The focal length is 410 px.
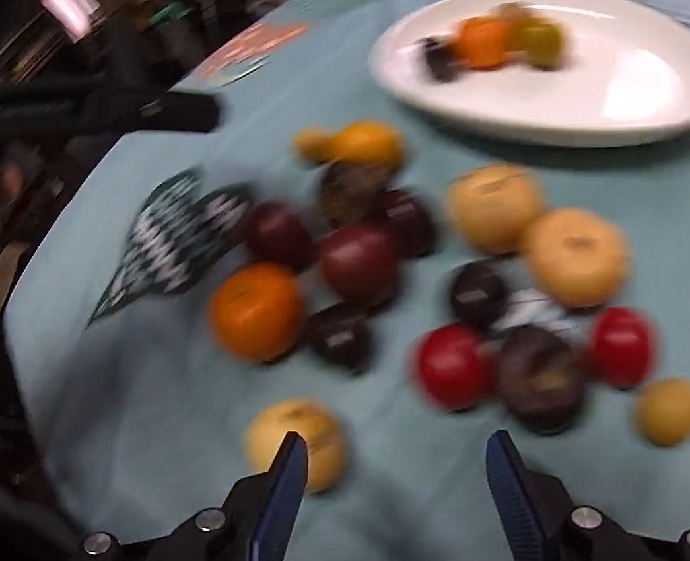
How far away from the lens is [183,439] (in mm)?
193

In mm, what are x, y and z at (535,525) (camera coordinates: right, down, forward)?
(37, 49, 64)

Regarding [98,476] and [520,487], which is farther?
[98,476]

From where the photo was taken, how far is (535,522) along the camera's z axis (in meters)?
0.07

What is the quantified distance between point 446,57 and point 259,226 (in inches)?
6.92

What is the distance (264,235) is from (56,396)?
223 millimetres

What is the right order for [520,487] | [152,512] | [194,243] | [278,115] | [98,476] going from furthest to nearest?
[278,115] > [194,243] > [98,476] > [152,512] > [520,487]

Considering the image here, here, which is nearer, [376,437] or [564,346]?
[564,346]

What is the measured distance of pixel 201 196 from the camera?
0.30m

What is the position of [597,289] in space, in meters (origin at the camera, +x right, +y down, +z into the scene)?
(0.101, 0.001, 0.141)

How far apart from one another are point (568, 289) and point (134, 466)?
24.4 cm

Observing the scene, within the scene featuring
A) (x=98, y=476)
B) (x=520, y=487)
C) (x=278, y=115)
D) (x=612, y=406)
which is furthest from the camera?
(x=278, y=115)

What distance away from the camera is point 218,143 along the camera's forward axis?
0.33 m

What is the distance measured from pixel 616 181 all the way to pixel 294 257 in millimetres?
182

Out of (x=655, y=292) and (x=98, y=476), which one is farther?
(x=98, y=476)

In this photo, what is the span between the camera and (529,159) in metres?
0.21

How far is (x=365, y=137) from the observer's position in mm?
222

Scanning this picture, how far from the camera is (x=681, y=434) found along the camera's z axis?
10.5cm

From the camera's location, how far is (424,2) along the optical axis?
14.62 inches

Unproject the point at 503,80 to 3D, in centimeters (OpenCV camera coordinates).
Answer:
(10.8, -14.9, 25.3)

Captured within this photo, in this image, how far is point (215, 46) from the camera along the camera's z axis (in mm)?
1577

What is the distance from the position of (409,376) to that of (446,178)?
0.12 m

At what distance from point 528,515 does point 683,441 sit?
11.0 centimetres
